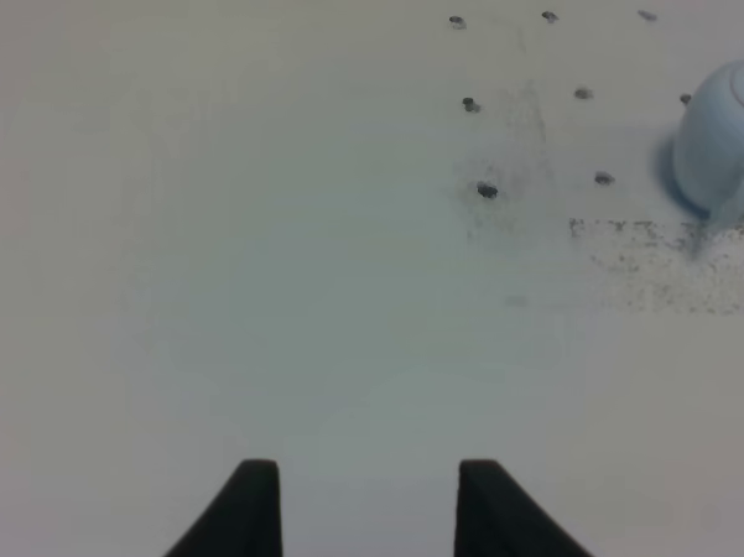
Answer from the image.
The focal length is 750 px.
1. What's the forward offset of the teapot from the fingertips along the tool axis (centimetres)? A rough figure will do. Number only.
29
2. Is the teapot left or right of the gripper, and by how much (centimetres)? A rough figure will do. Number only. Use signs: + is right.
18
